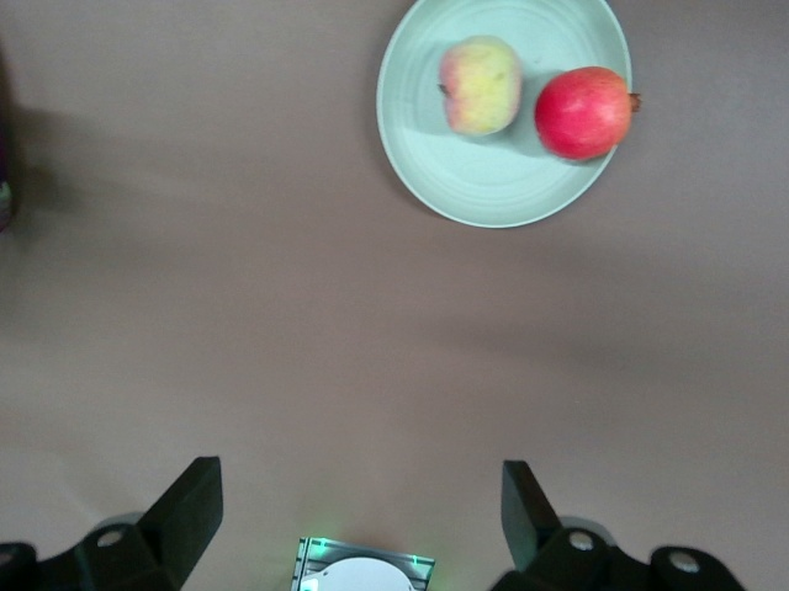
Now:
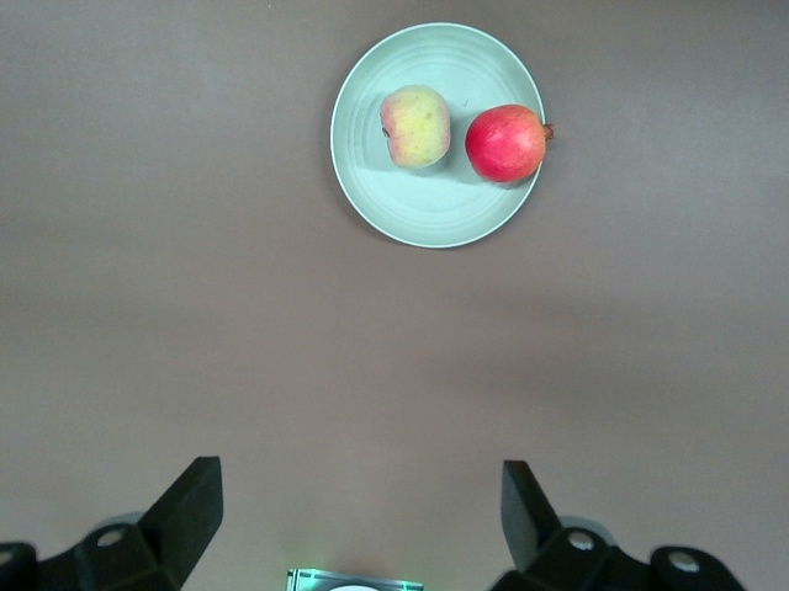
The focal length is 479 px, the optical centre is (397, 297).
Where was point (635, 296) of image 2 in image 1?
[698, 293]
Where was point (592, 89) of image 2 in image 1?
[690, 51]
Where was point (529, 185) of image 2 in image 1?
[601, 163]
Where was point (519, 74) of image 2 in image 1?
[608, 29]
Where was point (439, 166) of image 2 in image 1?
[500, 134]
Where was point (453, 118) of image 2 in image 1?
[523, 79]
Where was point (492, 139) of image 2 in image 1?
[571, 109]
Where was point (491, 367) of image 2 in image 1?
[530, 356]
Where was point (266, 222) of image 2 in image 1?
[297, 183]
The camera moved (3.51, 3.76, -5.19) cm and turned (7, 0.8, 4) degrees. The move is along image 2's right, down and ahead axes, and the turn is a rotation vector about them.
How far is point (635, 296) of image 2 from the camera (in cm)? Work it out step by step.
Match in image 1: (698, 293)
Lens distortion: small
With the camera's turn undone = (698, 293) rotated by (-7, -0.8, -4) degrees = (691, 331)
Shift in x = 691 − 635 = 56 px
Pixels from centre = 691 − 397 = 294 px
Depth = (focal length × move right − pixels from centre × move ahead) / shift = (479 × 3.51 − 294 × (-5.19)) / 56 = (1681.29 − (-1525.86)) / 56 = 3207.15 / 56 = 57.3 cm
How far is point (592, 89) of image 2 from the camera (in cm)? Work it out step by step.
Match in image 1: (690, 51)
Lens distortion: small
With the camera's turn undone = (690, 51) rotated by (-7, -0.8, -4) degrees = (651, 105)
Shift in x = 651 − 592 = 59 px
Pixels from centre = 651 − 397 = 254 px
Depth = (focal length × move right − pixels from centre × move ahead) / shift = (479 × 3.51 − 254 × (-5.19)) / 59 = (1681.29 − (-1318.26)) / 59 = 2999.55 / 59 = 50.8 cm
